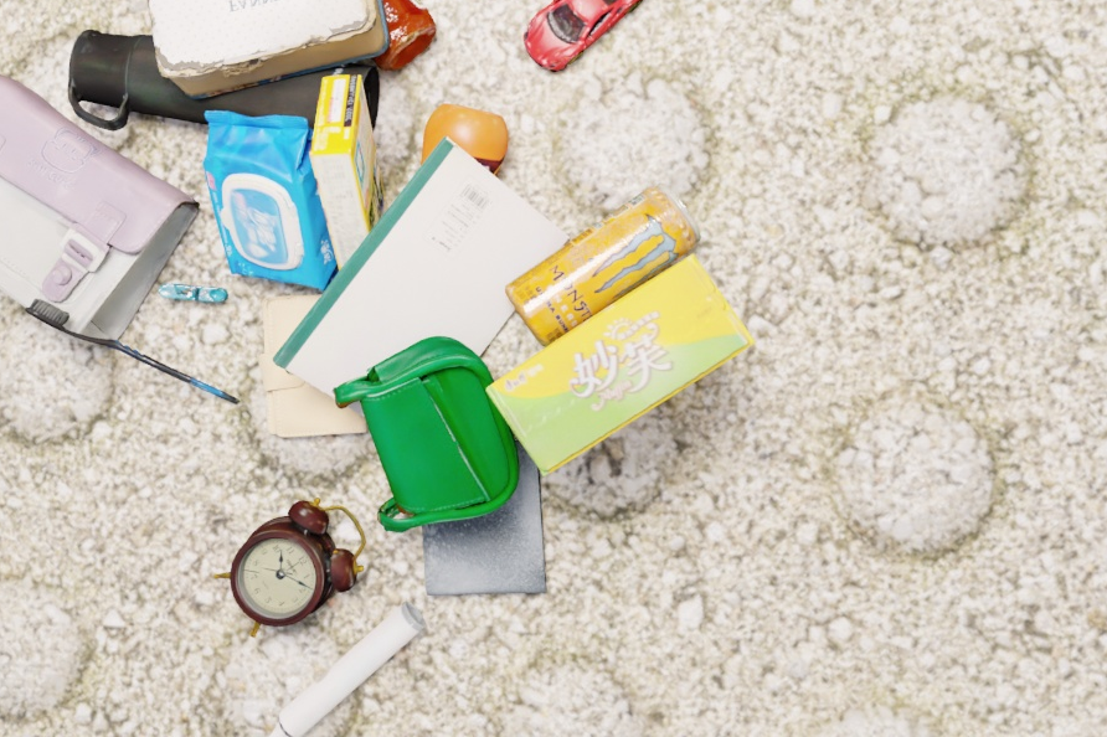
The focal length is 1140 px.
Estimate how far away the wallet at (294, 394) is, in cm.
92.4
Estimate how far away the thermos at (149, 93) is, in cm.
91.2
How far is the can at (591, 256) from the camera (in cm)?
86.8
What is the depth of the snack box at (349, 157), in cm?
85.1
